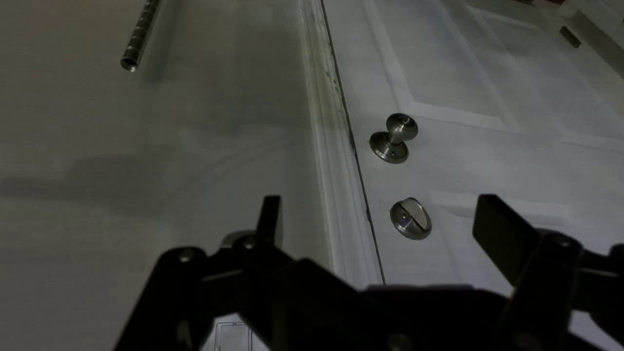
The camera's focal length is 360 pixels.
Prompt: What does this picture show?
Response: A dark robot gripper is in front of a closed white panelled door with shiny metal hardware, next to a plain wall.

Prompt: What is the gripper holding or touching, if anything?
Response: Nothing that can be seen

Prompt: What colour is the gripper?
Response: Black

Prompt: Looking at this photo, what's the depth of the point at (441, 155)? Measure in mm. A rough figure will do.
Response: Its depth is about 640 millimeters.

